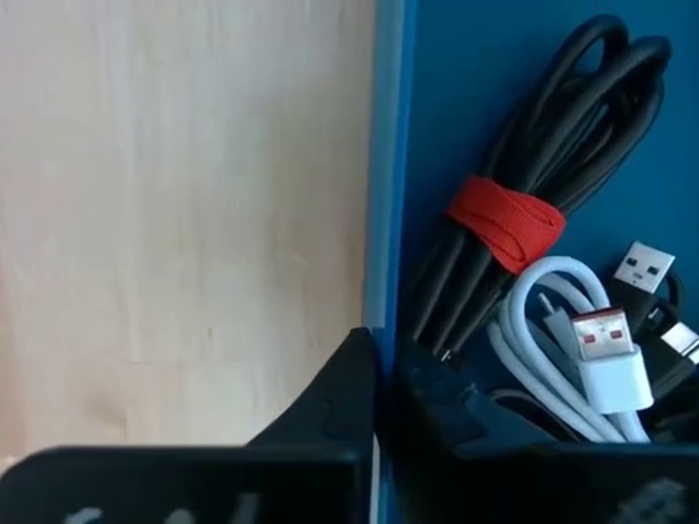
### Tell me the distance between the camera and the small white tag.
I don't see any small white tag in this image.

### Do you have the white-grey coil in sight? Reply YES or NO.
YES.

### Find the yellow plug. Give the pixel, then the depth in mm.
There isn't a yellow plug in this view.

